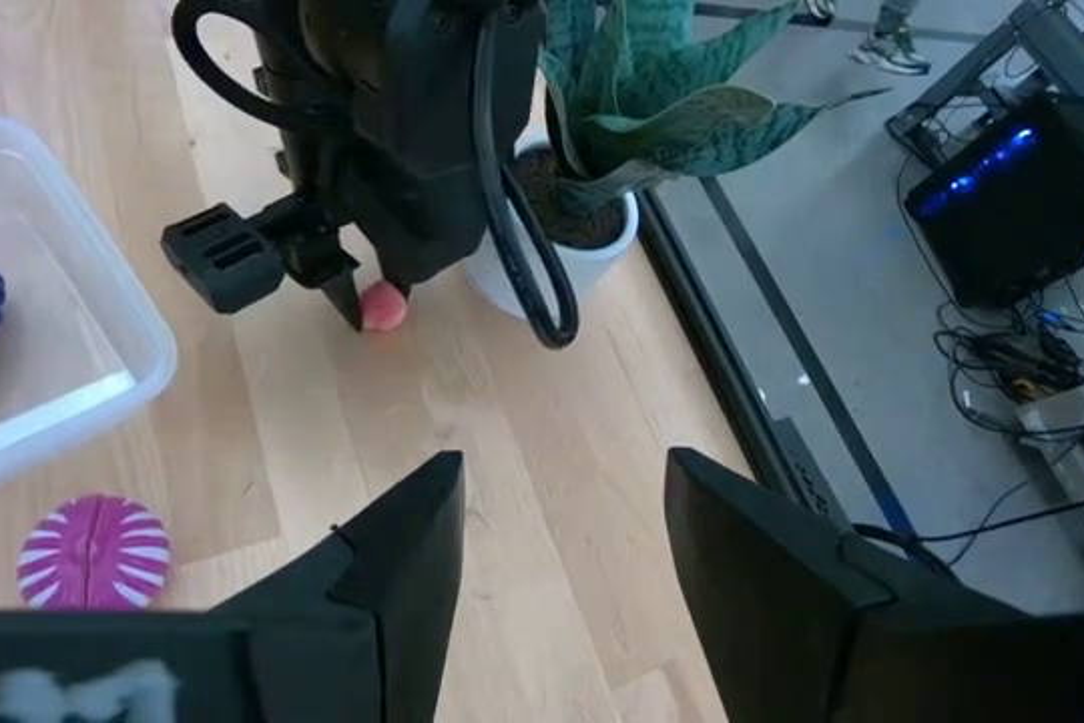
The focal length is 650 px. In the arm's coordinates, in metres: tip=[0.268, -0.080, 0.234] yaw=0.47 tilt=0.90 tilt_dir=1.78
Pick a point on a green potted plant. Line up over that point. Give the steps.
Green potted plant: at (655, 69)
Going straight down, the gripper lands at: (369, 634)
Offset right in the image: about 0.095 m
Offset up in the image: about 0.248 m
Image right, in the arm's axes = (cos(yaw), sin(yaw)) = (cos(0.47), sin(0.47)) = (0.892, 0.453)
Image up, in the arm's axes = (-sin(yaw), cos(yaw)) = (-0.453, 0.892)
Move = offset right * image right + offset up * image up = 0.095 * (0.892, 0.453) + 0.248 * (-0.453, 0.892) = (-0.028, 0.264) m
Goal = tip + move = (0.268, -0.080) + (-0.028, 0.264) = (0.240, 0.184) m
Distance to move = sqrt((-0.028)^2 + 0.264^2) = 0.265 m
Lined up already (within 0.02 m)? 0.265 >= 0.02, so no
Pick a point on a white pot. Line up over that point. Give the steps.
White pot: at (589, 264)
Going straight down, the gripper lands at: (369, 634)
Offset right in the image: about 0.099 m
Offset up in the image: about 0.200 m
Image right, in the arm's axes = (cos(yaw), sin(yaw)) = (cos(0.47), sin(0.47)) = (0.892, 0.453)
Image up, in the arm's axes = (-sin(yaw), cos(yaw)) = (-0.453, 0.892)
Move = offset right * image right + offset up * image up = 0.099 * (0.892, 0.453) + 0.200 * (-0.453, 0.892) = (-0.002, 0.223) m
Goal = tip + move = (0.268, -0.080) + (-0.002, 0.223) = (0.266, 0.143) m
Distance to move = sqrt((-0.002)^2 + 0.223^2) = 0.223 m
Lined up already (within 0.02 m)? 0.223 >= 0.02, so no
